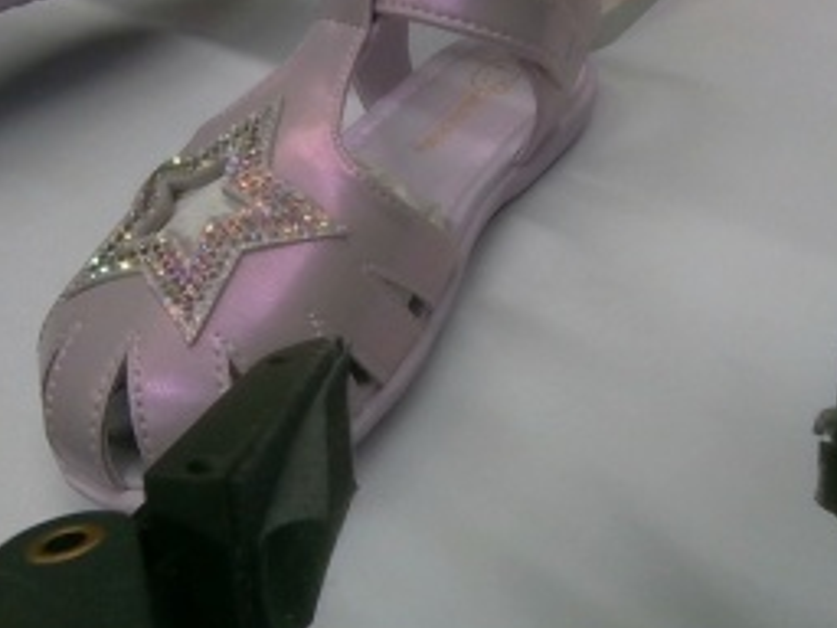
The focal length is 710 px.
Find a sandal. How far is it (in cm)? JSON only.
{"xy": [292, 240], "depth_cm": 12.8}
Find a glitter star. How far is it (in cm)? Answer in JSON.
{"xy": [187, 266], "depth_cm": 12.1}
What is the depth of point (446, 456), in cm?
15.0
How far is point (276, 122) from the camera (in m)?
0.135
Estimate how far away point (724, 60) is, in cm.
24.2
